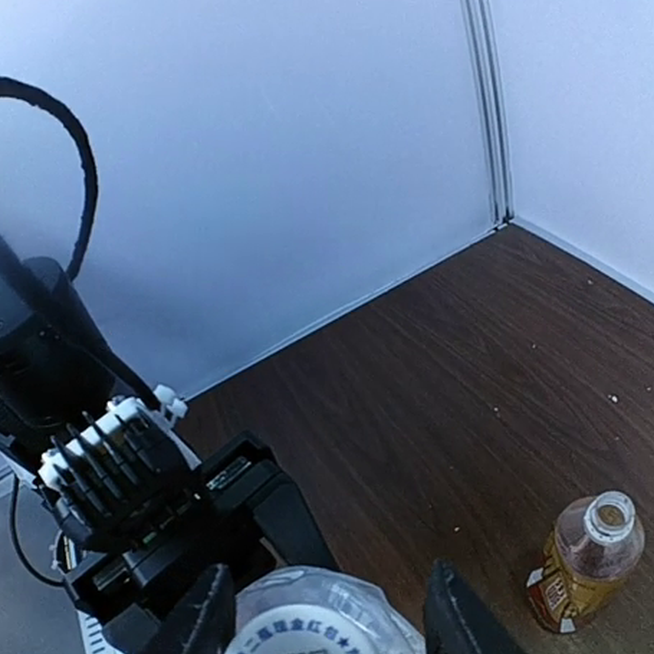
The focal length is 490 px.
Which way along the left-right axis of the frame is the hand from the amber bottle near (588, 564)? left
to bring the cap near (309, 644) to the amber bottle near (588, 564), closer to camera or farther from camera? farther
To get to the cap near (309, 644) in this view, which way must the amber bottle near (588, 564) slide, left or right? left
